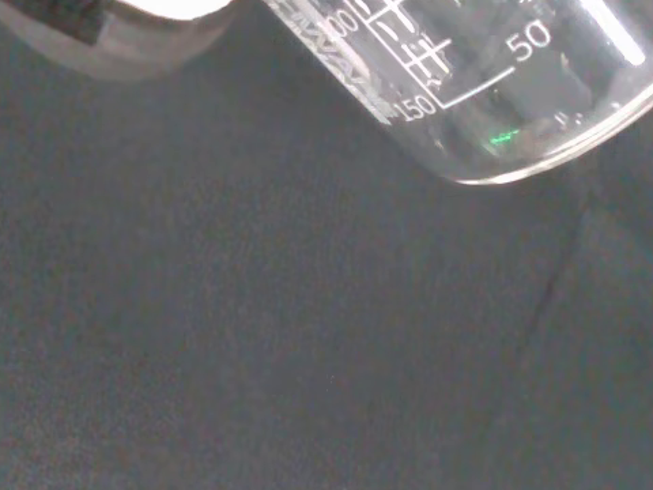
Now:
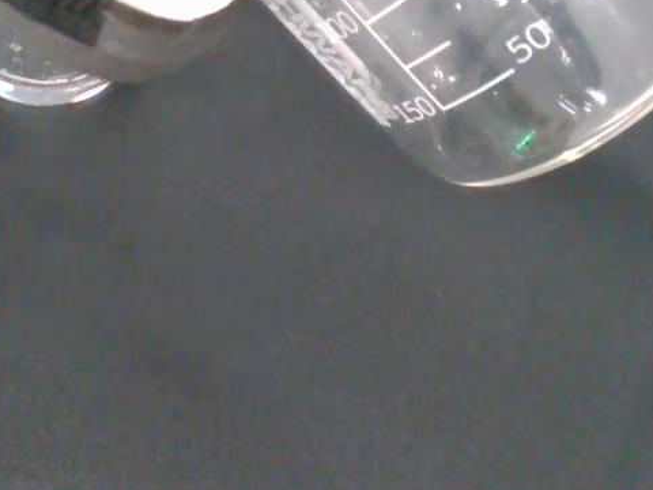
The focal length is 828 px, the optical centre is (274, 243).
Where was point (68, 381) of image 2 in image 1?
[6, 282]
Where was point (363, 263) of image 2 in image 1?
[294, 194]
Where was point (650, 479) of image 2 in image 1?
[511, 406]
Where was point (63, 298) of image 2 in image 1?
[5, 200]
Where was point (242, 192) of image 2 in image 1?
[189, 113]
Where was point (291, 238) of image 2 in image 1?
[231, 163]
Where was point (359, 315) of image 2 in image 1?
[286, 242]
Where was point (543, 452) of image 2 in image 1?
[427, 377]
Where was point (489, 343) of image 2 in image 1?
[394, 278]
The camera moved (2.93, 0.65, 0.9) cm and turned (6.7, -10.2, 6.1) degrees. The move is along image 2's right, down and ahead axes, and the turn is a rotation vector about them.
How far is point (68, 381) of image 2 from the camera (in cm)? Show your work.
Same point in image 1: (6, 282)
Lens distortion: small
With the camera's turn undone = (6, 282) rotated by (-6.7, 10.2, -6.1) degrees = (169, 397)
Disparity in x = 169 − 68 = 101 px
Pixels from centre = 169 − 274 = -105 px
Depth = (focal length × move right − pixels from centre × move ahead) ÷ disparity = (828 × 2.93 − (-105) × 0.9) ÷ 101 = (2426.04 − (-94.5)) ÷ 101 = 2520.54 ÷ 101 = 25.0 cm
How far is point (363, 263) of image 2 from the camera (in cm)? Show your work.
Same point in image 1: (294, 194)
Lens distortion: small
With the camera's turn undone = (294, 194) rotated by (-6.7, 10.2, -6.1) degrees = (443, 281)
Disparity in x = 443 − 363 = 80 px
Pixels from centre = 443 − 274 = 169 px
Depth = (focal length × move right − pixels from centre × move ahead) ÷ disparity = (828 × 2.93 − 169 × 0.9) ÷ 80 = (2426.04 − 152.1) ÷ 80 = 2273.94 ÷ 80 = 28.4 cm
